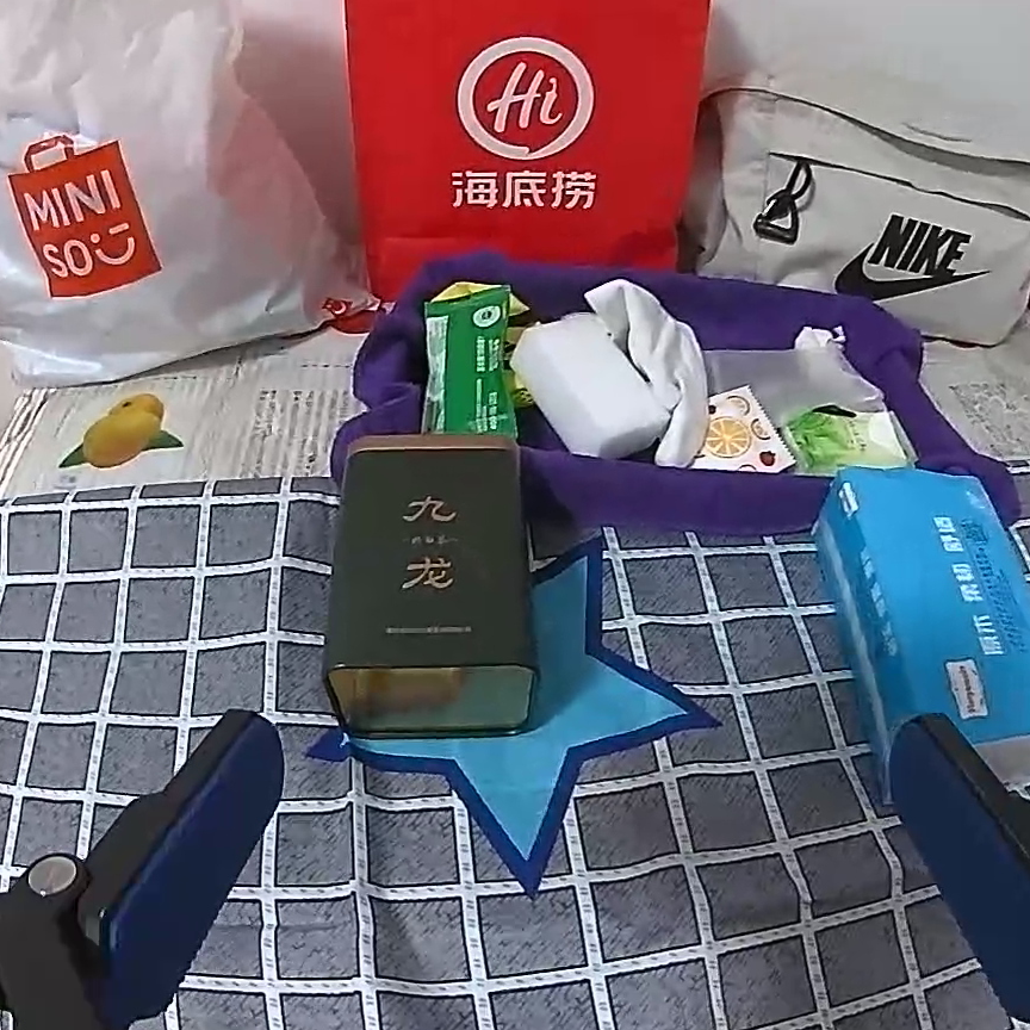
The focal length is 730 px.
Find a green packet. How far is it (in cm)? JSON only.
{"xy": [469, 399], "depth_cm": 39.8}
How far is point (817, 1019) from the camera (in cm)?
22.3
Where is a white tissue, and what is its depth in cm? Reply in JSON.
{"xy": [569, 363], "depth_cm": 39.0}
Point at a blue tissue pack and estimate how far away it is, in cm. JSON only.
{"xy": [939, 609], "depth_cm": 29.3}
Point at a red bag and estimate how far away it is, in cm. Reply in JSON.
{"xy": [522, 66], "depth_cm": 39.6}
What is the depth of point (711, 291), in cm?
50.9
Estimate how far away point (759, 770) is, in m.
0.299
